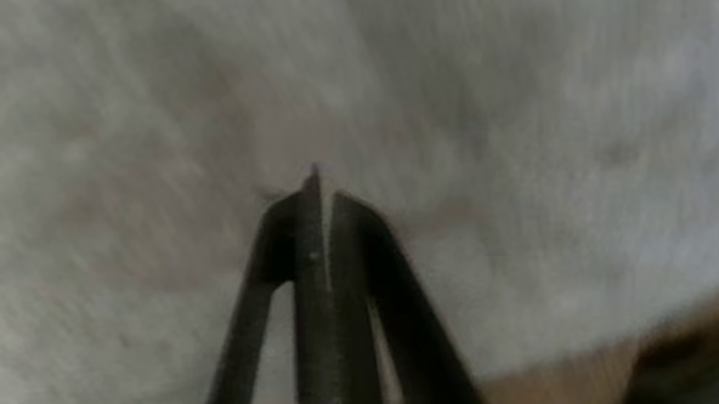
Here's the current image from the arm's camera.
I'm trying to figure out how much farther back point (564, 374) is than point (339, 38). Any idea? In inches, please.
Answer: Roughly 6.0 in
